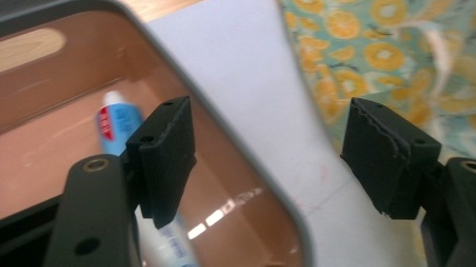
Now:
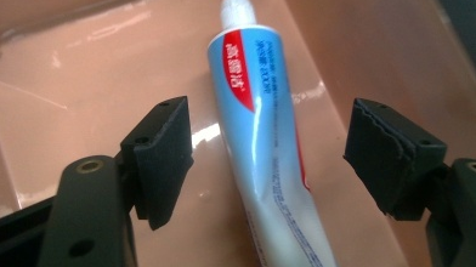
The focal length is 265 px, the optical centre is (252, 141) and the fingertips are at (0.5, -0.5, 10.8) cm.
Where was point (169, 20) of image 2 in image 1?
[79, 113]
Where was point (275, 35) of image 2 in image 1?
[130, 105]
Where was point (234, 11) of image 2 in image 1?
[109, 99]
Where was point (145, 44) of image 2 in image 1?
[64, 129]
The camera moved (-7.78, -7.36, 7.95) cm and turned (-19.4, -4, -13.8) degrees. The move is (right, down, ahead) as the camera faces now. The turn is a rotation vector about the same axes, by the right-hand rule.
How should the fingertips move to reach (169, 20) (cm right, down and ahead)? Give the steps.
Same point in image 1: (79, 113)
Lens distortion: small
Without the rotation = (79, 113) rotated by (19.4, 4, 13.8) degrees = (108, -25)
Parallax in x = 108 - 169 = -61 px
Pixels from centre = 108 - 252 = -144 px
Depth = (focal length * move right - pixels from centre * move ahead) / parallax = (265 * (-7.78) - (-144) * 7.95) / (-61) = (-2061.7 - (-1144.8)) / (-61) = -916.9 / (-61) = 15.0 cm
Right of the camera = (x - centre x) * depth / focal length = (169 - 252) * 15.0 / 265 = -4.7 cm
Down from the camera = (y - centre y) * depth / focal length = (20 - 141) * 15.0 / 265 = -6.8 cm
Offset = (right, down, depth) - fingertips = (-4.7, -6.8, 15.0) - (0.5, -0.5, 10.8) = (-5.2, -6.3, 4.2) cm
Between the fingers? no
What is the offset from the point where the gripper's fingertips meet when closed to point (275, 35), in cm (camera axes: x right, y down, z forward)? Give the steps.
Same point in image 1: (130, 105)
Lens distortion: small
Without the rotation = (130, 105) rotated by (19.4, 4, 13.8) degrees = (162, -22)
Parallax in x = 162 - 275 = -113 px
Pixels from centre = 162 - 252 = -90 px
Depth = (focal length * move right - pixels from centre * move ahead) / parallax = (265 * (-7.78) - (-90) * 7.95) / (-113) = (-2061.7 - (-715.5)) / (-113) = -1346.2 / (-113) = 11.9 cm
Right of the camera = (x - centre x) * depth / focal length = (275 - 252) * 11.9 / 265 = 1.0 cm
Down from the camera = (y - centre y) * depth / focal length = (35 - 141) * 11.9 / 265 = -4.8 cm
Offset = (right, down, depth) - fingertips = (1.0, -4.8, 11.9) - (0.5, -0.5, 10.8) = (0.5, -4.3, 1.1) cm
Between the fingers? no
